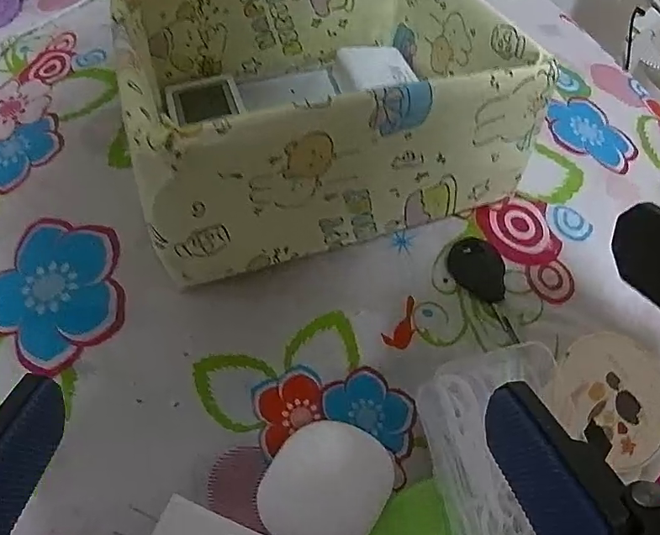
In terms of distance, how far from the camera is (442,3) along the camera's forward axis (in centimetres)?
27.9

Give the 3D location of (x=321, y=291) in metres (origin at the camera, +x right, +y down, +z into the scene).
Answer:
(-0.004, 0.012, 0.256)

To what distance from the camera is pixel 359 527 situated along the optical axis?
0.179 meters

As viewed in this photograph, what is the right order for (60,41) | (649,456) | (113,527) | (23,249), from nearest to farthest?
(113,527), (649,456), (23,249), (60,41)

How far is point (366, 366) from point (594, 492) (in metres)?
0.165

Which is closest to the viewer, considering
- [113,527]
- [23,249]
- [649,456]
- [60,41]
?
[113,527]

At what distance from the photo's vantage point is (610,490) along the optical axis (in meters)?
0.073

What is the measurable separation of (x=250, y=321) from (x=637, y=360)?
0.665ft

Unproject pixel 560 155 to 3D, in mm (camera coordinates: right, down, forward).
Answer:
(162, -75, 330)

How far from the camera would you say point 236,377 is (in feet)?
0.746

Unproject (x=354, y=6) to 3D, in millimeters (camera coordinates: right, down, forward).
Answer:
(19, -172, 311)

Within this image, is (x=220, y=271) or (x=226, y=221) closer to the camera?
(x=226, y=221)

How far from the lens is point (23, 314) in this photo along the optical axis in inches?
9.12

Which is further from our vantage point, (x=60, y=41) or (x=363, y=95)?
(x=60, y=41)

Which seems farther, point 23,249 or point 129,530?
point 23,249

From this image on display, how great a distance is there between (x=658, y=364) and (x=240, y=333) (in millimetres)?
229

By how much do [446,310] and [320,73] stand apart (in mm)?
187

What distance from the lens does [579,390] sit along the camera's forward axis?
22.6 centimetres

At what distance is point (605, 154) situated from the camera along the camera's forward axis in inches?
13.31

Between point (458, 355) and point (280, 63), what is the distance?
8.53 inches

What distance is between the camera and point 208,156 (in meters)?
0.174

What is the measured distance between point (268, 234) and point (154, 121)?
76 millimetres

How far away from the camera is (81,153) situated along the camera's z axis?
0.299 meters
